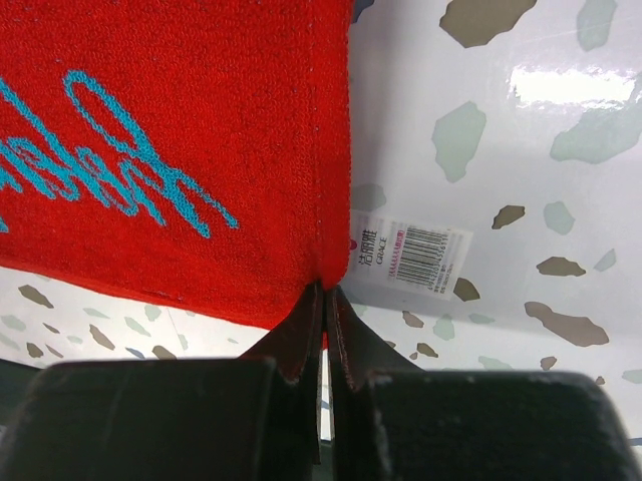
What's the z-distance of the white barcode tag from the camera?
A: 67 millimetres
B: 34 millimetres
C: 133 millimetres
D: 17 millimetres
C
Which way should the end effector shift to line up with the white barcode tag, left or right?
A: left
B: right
B
